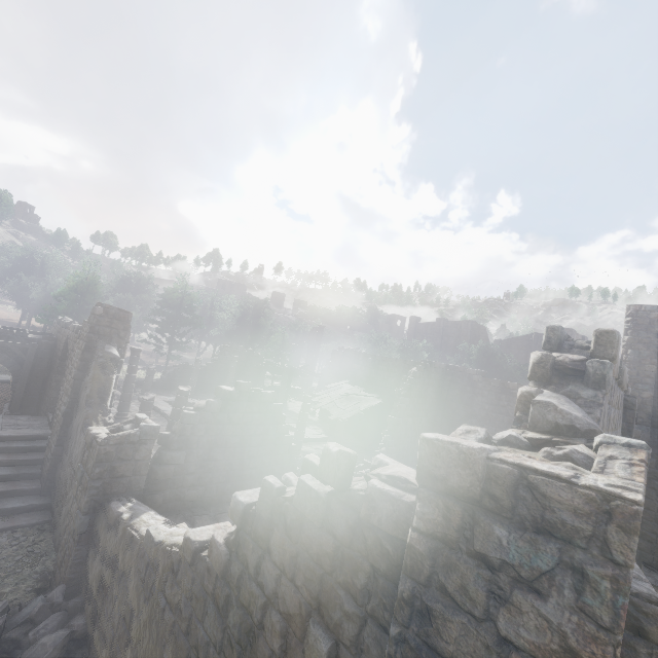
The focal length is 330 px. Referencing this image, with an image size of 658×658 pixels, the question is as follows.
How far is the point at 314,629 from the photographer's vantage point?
11.3 feet

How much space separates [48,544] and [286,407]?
73.5ft

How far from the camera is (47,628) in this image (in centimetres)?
722

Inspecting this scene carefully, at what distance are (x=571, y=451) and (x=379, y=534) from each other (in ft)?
6.03

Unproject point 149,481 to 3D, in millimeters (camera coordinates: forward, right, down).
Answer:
(9680, -5278, 4492)

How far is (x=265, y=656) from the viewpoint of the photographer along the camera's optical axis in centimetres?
390

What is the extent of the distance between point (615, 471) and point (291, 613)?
3.62 meters

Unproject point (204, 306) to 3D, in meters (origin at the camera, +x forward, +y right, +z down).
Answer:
(60.38, -22.92, -4.06)

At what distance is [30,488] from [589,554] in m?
16.6

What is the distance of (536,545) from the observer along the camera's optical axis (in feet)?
6.88

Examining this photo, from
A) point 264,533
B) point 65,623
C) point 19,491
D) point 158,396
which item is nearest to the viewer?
point 264,533

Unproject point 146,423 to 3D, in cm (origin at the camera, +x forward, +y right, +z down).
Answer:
(952, -528, 272)

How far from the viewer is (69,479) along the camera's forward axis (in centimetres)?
1079

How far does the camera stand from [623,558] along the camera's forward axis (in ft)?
5.98

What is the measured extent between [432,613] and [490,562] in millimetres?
641

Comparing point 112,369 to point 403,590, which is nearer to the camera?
point 403,590

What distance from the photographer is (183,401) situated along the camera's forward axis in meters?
13.3

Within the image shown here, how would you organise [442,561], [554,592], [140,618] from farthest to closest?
[140,618] > [442,561] > [554,592]

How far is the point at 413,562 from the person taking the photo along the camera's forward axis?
2600 millimetres

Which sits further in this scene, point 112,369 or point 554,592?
point 112,369

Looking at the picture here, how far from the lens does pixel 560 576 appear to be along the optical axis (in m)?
1.99

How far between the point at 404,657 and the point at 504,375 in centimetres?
3480

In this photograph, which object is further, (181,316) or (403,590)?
(181,316)
